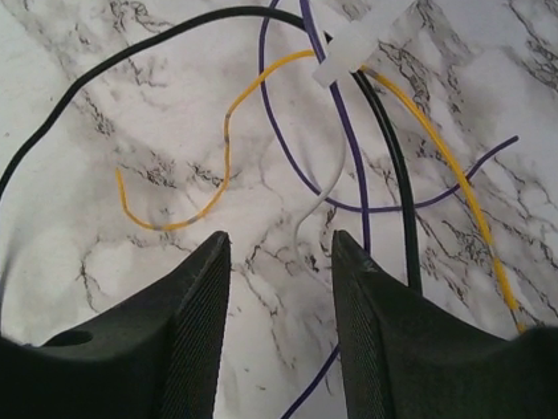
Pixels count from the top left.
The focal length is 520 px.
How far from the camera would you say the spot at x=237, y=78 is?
22.7 cm
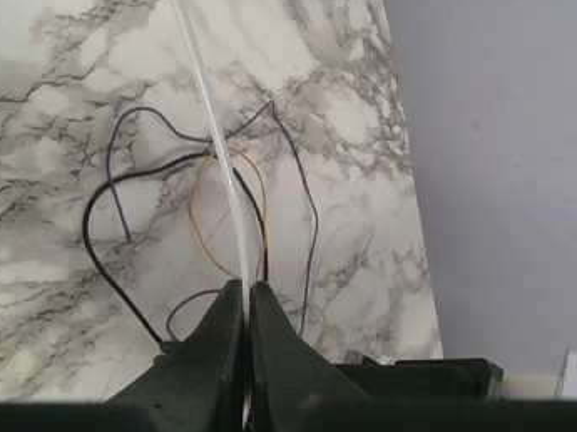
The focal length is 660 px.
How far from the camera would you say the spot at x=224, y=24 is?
43.4 cm
